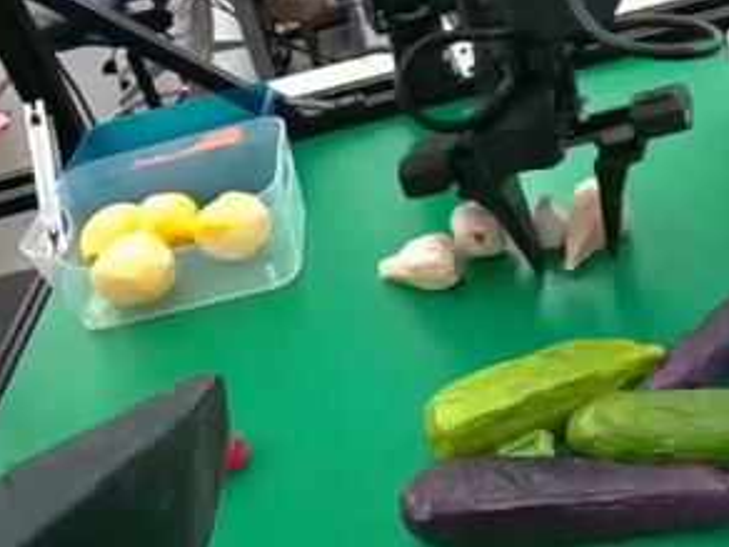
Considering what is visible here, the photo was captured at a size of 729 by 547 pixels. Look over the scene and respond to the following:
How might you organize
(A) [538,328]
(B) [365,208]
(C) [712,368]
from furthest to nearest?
(B) [365,208] → (A) [538,328] → (C) [712,368]

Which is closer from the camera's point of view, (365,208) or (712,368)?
(712,368)

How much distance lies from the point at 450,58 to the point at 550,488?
1.801 ft

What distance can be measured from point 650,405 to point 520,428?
0.067m

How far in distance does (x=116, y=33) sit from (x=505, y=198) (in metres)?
0.503

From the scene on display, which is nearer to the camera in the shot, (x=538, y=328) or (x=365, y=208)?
(x=538, y=328)

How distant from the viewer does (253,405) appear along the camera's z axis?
21.19 inches

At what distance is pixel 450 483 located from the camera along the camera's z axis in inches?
15.01

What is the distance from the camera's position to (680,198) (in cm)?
58.9

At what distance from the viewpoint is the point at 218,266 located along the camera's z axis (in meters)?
0.650

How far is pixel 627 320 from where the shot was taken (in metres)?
0.499

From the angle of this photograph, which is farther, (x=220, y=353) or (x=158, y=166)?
(x=158, y=166)

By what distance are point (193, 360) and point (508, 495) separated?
300 millimetres

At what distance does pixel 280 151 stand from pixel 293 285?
10.8cm

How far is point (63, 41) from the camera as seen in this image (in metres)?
0.878

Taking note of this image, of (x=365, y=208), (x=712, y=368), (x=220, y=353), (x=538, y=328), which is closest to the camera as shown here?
(x=712, y=368)

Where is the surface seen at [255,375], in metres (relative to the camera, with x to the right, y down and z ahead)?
(-0.072, 0.069, 0.564)

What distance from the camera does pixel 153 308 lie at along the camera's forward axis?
0.668m

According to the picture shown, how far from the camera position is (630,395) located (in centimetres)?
39.5

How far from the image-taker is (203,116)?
0.839 m

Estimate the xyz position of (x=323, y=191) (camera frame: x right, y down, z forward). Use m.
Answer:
(-0.036, -0.075, 0.765)

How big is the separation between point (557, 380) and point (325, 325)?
214 mm

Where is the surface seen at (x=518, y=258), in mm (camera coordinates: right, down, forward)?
(110, -11, 585)
